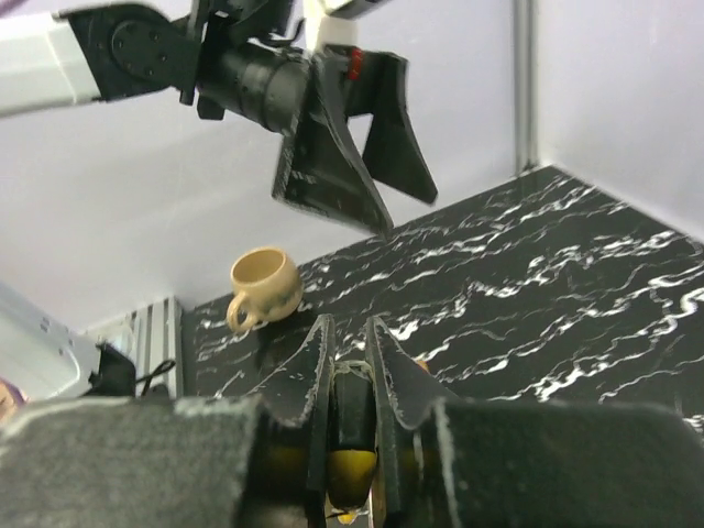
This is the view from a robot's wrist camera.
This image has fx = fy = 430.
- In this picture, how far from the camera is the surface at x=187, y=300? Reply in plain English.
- Along the camera's viewing axis, the surface at x=187, y=300 is 79.4 cm out.
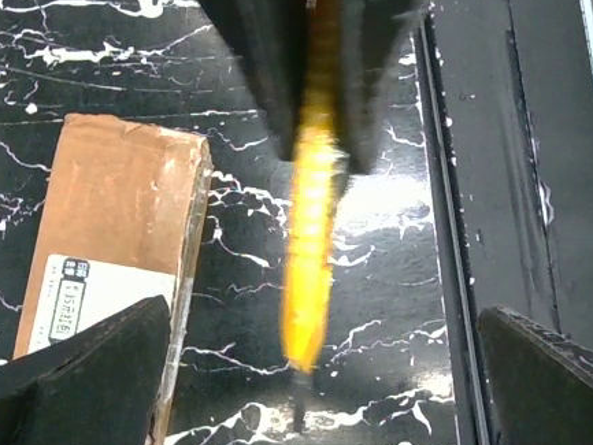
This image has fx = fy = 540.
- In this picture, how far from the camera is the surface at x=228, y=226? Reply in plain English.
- Along the camera's viewing axis, the surface at x=228, y=226 is 35.6 cm out.
